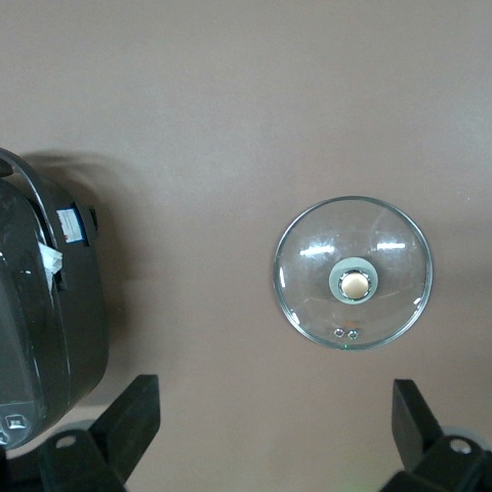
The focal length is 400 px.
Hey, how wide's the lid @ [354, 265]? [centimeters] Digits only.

24.0

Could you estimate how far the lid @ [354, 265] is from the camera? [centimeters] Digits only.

56.8

